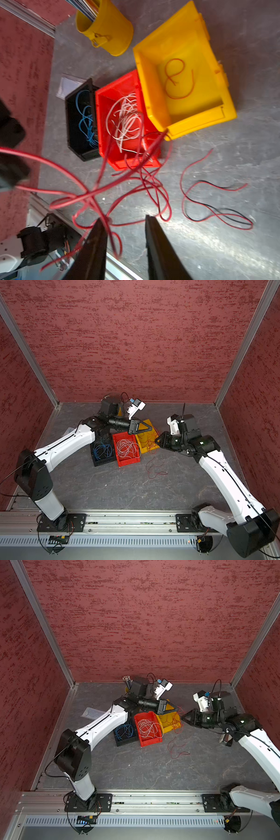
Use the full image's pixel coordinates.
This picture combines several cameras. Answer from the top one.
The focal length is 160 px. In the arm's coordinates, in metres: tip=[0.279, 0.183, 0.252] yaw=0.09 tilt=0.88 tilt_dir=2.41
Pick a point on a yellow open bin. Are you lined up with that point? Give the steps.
Yellow open bin: at (201, 116)
Where the gripper would land, going straight down: (211, 183)
Offset right in the picture ≈ 0.001 m
Offset up in the picture ≈ 0.105 m
Picture right, in the arm's axes = (cos(yaw), sin(yaw)) = (cos(0.09), sin(0.09)) = (0.996, 0.090)
Picture up, in the arm's axes = (-sin(yaw), cos(yaw)) = (-0.090, 0.996)
Move = offset right · picture right + offset up · picture up = 0.001 · (0.996, 0.090) + 0.105 · (-0.090, 0.996) = (-0.008, 0.105) m
New position = tip + move = (0.279, 0.183) + (-0.008, 0.105) = (0.271, 0.288) m
Length of the move = √((-0.008)² + 0.105²) = 0.105 m
Lined up (within 0.02 m)? 0.105 ≥ 0.02, so no
